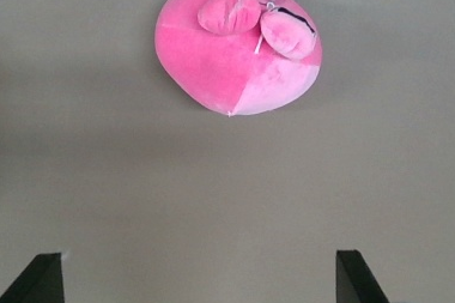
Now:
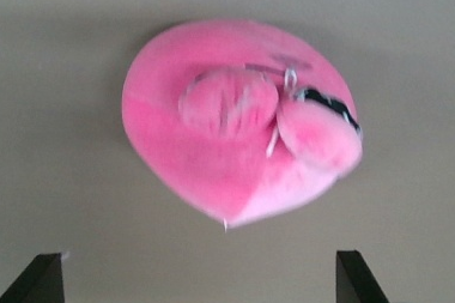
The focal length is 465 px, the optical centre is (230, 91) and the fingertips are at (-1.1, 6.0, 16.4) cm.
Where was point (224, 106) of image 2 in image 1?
[227, 11]
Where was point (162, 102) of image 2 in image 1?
[185, 25]
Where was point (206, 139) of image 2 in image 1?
[215, 45]
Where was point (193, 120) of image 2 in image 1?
[207, 23]
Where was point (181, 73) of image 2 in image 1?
[197, 5]
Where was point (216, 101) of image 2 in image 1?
[222, 8]
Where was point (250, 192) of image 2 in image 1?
[245, 80]
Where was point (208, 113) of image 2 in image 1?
[217, 17]
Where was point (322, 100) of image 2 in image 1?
[289, 13]
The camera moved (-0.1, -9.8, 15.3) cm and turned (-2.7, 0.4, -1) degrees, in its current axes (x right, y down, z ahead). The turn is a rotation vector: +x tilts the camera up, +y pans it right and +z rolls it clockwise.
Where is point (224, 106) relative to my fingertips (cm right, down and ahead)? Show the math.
Same point in image 1: (227, 11)
Lens distortion: small
Without the rotation = (227, 11) rotated by (2.7, -0.4, 1) degrees = (225, -12)
Shift in y = -12 - 106 = -118 px
Pixels from centre = -12 - 91 = -103 px
Depth = (focal length * move down - pixels from centre * move ahead) / shift = (465 * (-9.8) - (-103) * 15.3) / (-118) = (-4557 - (-1575.9)) / (-118) = -2981.1 / (-118) = 25.3 cm
Right of the camera = (x - centre x) * depth / focal length = (224 - 230) * 25.3 / 465 = -0.3 cm
Down from the camera = (y - centre y) * depth / focal length = (106 - 91) * 25.3 / 465 = 0.8 cm
Offset = (right, down, depth) - fingertips = (-0.3, 0.8, 25.3) - (-1.1, 6.0, 16.4) = (0.8, -5.2, 8.9) cm
Between the fingers? no
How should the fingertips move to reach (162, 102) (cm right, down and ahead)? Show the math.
Same point in image 1: (185, 25)
Lens distortion: small
Without the rotation = (185, 25) rotated by (2.7, -0.4, 1) degrees = (183, 2)
Shift in y = 2 - 102 = -100 px
Pixels from centre = 2 - 91 = -89 px
Depth = (focal length * move down - pixels from centre * move ahead) / shift = (465 * (-9.8) - (-89) * 15.3) / (-100) = (-4557 - (-1361.7)) / (-100) = -3195.3 / (-100) = 32.0 cm
Right of the camera = (x - centre x) * depth / focal length = (162 - 230) * 32.0 / 465 = -4.7 cm
Down from the camera = (y - centre y) * depth / focal length = (102 - 91) * 32.0 / 465 = 0.8 cm
Offset = (right, down, depth) - fingertips = (-4.7, 0.8, 32.0) - (-1.1, 6.0, 16.4) = (-3.6, -5.2, 15.6) cm
Between the fingers? no
